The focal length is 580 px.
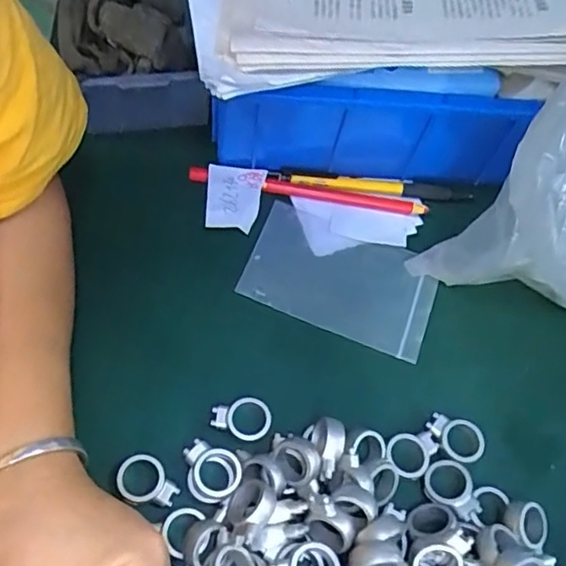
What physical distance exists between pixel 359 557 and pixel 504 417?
5.33 inches

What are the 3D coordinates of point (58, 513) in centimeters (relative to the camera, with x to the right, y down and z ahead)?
(-9.1, 9.3, 22.6)

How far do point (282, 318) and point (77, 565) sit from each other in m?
0.20

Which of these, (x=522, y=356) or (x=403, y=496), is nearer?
(x=403, y=496)

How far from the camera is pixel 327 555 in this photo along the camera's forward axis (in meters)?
0.29

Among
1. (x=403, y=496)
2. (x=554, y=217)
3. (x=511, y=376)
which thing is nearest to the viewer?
(x=554, y=217)

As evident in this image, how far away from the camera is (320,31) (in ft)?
1.13

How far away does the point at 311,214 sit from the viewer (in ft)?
1.37

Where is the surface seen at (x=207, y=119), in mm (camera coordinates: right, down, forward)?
(-57, -121, 440)

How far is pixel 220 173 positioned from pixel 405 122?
13.9 cm

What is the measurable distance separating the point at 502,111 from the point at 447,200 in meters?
0.08

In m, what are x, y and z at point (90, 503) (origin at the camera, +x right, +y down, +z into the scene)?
(-0.081, 0.093, 0.237)

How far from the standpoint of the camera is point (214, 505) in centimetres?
30.5

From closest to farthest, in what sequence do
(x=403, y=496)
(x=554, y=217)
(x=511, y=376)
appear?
(x=554, y=217) < (x=403, y=496) < (x=511, y=376)

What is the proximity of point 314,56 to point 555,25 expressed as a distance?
13.1 centimetres

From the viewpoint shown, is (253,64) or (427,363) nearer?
(253,64)

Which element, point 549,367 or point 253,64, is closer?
point 253,64

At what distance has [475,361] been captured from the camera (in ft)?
1.23

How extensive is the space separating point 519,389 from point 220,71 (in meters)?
0.27

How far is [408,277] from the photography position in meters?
0.40

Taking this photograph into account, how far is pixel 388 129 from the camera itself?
0.44m

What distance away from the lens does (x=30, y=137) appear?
26.3 centimetres

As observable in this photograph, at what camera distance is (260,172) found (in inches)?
16.41
